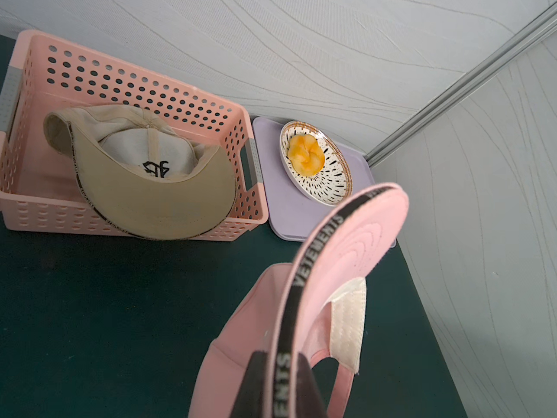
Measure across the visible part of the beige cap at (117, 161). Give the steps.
Real size ≈ 23.2 cm
Edges: (44, 126), (227, 215)
Size in the image = √((227 - 44)² + (215 - 126)²) = 203 px
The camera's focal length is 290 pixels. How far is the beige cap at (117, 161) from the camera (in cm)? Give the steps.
Depth = focal length · real size / size in the image = 290 · 23.2 / 203 = 33.1 cm
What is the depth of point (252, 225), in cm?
40.6
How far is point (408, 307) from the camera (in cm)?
64.6
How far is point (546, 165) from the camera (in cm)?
58.1
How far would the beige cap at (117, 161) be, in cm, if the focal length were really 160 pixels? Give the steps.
Depth = focal length · real size / size in the image = 160 · 23.2 / 203 = 18.3 cm
